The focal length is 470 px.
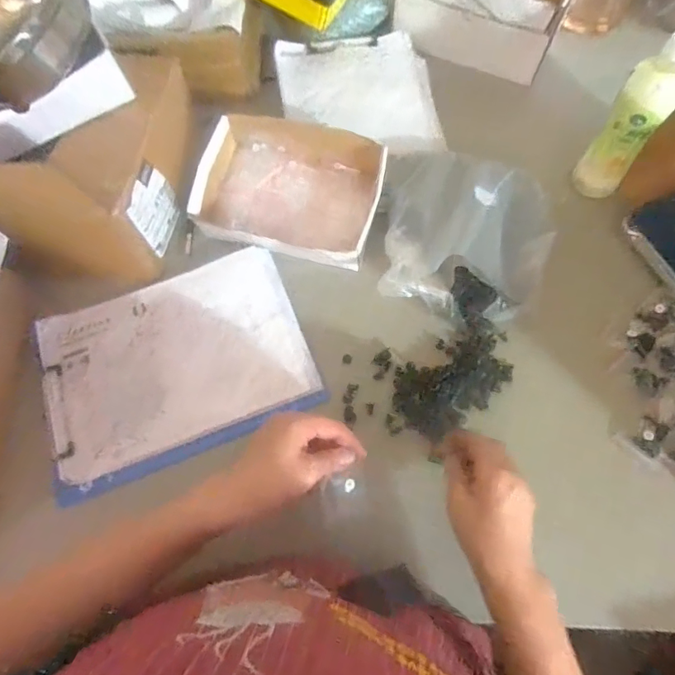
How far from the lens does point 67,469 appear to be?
20.39 inches

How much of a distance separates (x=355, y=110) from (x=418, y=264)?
311 mm

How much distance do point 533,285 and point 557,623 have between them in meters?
0.354

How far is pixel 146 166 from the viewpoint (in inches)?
21.38

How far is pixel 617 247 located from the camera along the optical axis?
0.606 meters

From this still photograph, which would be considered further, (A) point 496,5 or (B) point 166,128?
(A) point 496,5

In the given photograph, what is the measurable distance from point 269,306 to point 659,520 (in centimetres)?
48.5

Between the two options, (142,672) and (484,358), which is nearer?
(142,672)

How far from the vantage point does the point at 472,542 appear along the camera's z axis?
0.397 meters

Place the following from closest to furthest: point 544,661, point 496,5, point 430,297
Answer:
point 544,661 < point 430,297 < point 496,5

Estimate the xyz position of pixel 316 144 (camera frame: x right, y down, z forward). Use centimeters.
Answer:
(-2.8, -26.6, 64.1)

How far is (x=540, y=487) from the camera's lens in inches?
20.10

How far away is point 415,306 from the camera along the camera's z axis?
1.936ft

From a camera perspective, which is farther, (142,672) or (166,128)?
(166,128)

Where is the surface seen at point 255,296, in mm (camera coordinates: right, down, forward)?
(-103, -53, 594)

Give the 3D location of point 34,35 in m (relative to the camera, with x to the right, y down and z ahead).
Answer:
(-0.290, -0.289, 0.446)

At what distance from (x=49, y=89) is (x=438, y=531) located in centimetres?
61.8

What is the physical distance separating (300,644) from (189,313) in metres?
0.417

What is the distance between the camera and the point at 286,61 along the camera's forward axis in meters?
0.715

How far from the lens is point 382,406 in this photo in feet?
1.803

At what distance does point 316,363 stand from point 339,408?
0.196 ft

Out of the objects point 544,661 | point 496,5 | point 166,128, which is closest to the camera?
point 544,661

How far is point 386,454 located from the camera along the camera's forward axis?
52.7cm
